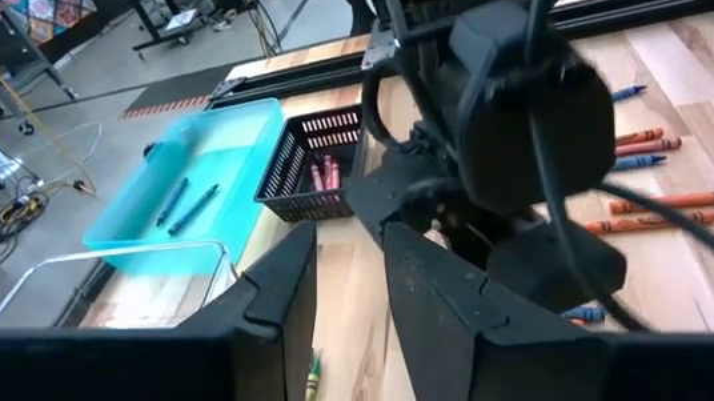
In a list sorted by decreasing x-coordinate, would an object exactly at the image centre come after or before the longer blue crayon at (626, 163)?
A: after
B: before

A

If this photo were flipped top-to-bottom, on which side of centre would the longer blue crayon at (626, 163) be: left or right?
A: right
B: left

A

